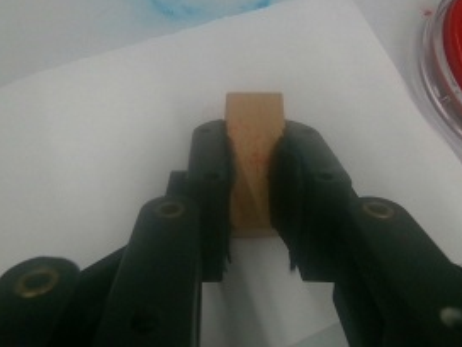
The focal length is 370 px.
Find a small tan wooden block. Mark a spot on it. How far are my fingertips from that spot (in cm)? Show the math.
Where the fingertips would meet: pixel (251, 164), depth: about 11.2 cm
Small tan wooden block: pixel (253, 109), depth: about 9.6 cm
Ahead = object depth - fingertip depth = 9.6 - 11.2 = -1.6 cm
Right of the fingertips: about -0.1 cm
Down from the fingertips: about -1.5 cm
Straight-line distance = sqrt(ahead^2 + right^2 + down^2) = sqrt((-1.6)^2 + (-0.1)^2 + (-1.5)^2) = 2.2 cm
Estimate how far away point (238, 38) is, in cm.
13.1
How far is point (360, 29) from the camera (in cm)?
13.8
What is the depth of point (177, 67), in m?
0.125
